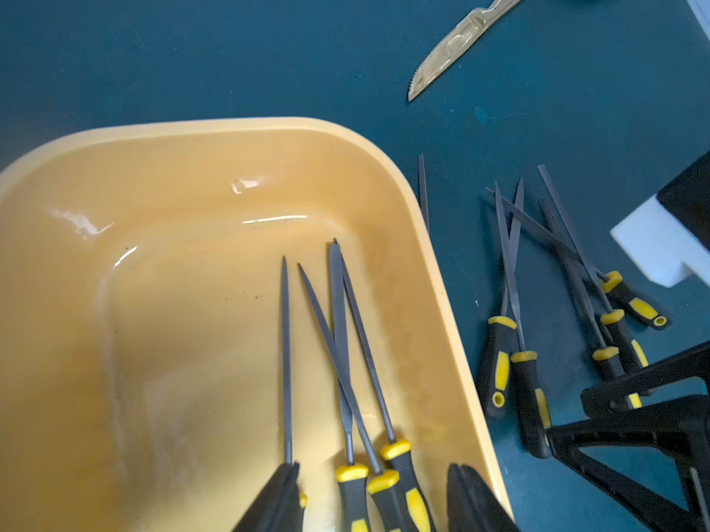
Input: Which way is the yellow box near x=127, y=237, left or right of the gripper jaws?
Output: My answer: left.
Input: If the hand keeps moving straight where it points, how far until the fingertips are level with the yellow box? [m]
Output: Looks like 0.10 metres.
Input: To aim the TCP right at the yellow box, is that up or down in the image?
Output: Go up to aim at the yellow box.
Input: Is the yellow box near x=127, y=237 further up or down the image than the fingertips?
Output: The yellow box near x=127, y=237 is further up in the image.
